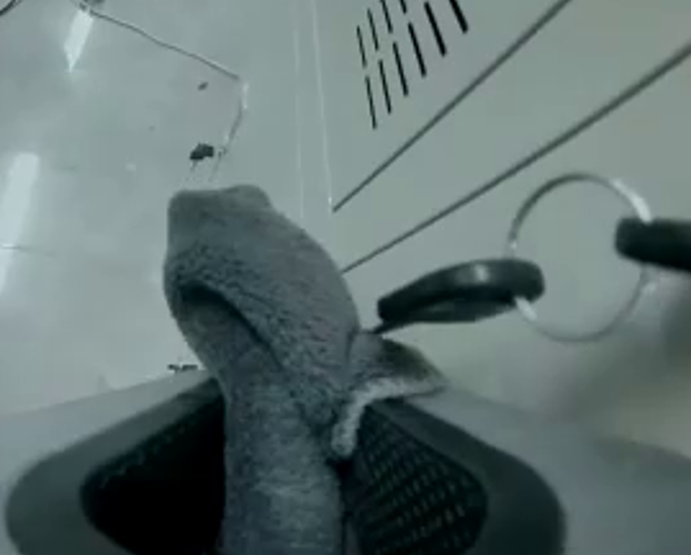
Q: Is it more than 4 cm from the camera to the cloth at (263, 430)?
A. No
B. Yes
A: B.
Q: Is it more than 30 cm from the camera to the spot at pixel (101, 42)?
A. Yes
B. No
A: A.
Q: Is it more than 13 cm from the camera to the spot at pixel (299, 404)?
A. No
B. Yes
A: A.
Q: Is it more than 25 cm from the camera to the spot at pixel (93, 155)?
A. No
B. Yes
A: B.
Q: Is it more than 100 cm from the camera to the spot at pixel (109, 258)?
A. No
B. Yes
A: A.
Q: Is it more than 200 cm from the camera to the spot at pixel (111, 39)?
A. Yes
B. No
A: B.
